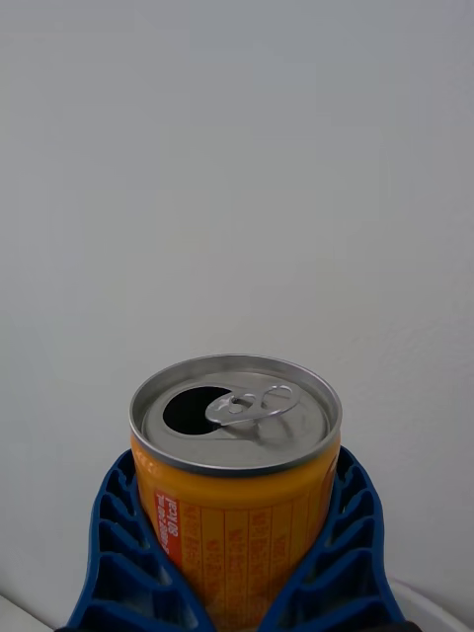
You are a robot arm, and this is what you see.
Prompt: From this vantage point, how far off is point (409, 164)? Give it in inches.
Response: 6.2

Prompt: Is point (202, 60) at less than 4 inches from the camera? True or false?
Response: False.

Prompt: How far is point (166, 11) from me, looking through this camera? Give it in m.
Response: 0.198

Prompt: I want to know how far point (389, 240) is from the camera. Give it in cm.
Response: 16.8

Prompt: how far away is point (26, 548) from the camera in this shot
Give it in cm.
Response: 50.5

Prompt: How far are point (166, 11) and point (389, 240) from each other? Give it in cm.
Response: 16.4

